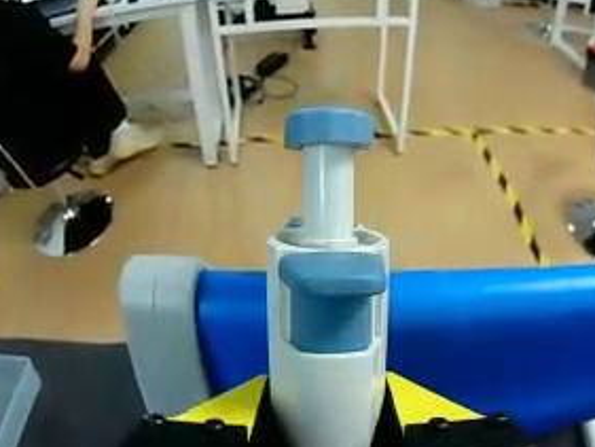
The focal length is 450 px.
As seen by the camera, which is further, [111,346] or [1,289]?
[1,289]

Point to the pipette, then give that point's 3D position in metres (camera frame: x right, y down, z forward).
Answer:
(327, 318), at (0.005, 0.017, 0.079)

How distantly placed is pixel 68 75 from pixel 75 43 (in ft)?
0.342

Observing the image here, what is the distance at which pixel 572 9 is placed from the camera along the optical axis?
3530 mm

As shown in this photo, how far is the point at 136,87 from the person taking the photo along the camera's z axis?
253.0 centimetres

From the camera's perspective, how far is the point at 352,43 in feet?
9.215

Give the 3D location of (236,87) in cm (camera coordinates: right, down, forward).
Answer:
(-30.4, -65.8, 211.5)

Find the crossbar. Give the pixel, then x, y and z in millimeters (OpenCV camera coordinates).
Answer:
[577,340], at (85, 36, 115)

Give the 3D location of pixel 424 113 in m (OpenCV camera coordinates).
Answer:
(0.626, -0.544, 2.120)

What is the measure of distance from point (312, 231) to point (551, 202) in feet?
6.076

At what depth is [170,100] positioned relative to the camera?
2.078 m

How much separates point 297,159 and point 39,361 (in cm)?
158.2

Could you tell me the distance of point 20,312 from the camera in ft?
4.532

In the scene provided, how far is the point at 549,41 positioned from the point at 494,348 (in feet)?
11.949

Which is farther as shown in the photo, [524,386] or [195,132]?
[195,132]

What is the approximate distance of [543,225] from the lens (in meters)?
1.539

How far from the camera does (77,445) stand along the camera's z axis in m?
0.328

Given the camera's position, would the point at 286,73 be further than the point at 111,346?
Yes

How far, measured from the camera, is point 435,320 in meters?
0.115
